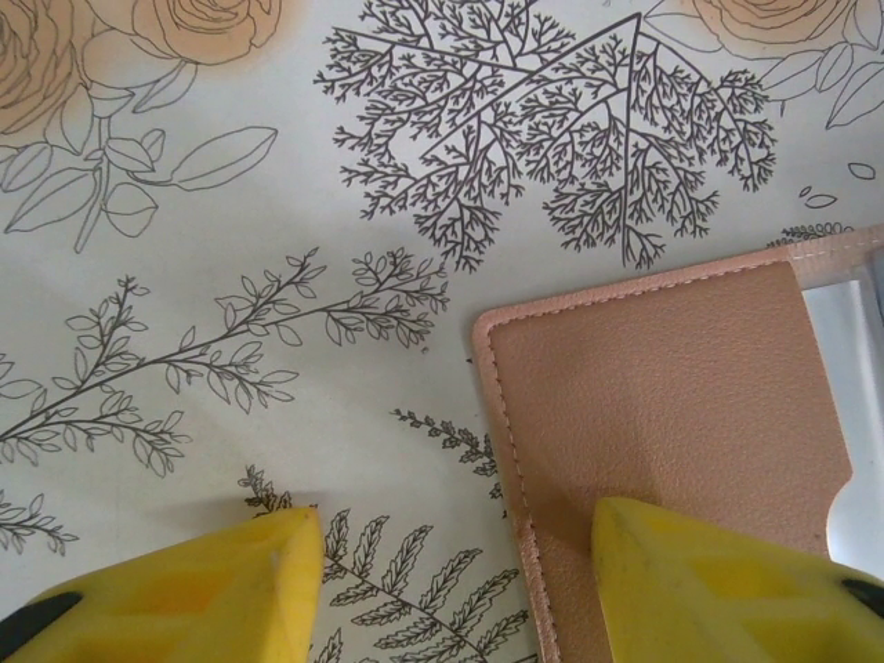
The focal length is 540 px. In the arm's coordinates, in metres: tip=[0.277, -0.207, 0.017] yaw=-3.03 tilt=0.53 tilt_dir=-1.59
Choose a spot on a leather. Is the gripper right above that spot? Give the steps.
Leather: pixel (663, 401)
Going straight down, the gripper lands at: (455, 524)
Offset right in the picture ≈ 0.038 m
Offset up in the picture ≈ 0.021 m
Picture right, in the arm's axes = (cos(yaw), sin(yaw)) = (cos(-3.03), sin(-3.03)) = (-0.994, -0.111)
Picture up, in the arm's axes = (-sin(yaw), cos(yaw)) = (0.111, -0.994)
Move = offset right · picture right + offset up · picture up = 0.038 · (-0.994, -0.111) + 0.021 · (0.111, -0.994) = (-0.035, -0.025) m
Goal = tip + move = (0.277, -0.207) + (-0.035, -0.025) = (0.242, -0.232) m
Distance to move = √((-0.035)² + (-0.025)²) = 0.043 m
Lined up (within 0.02 m)? 0.043 ≥ 0.02, so no
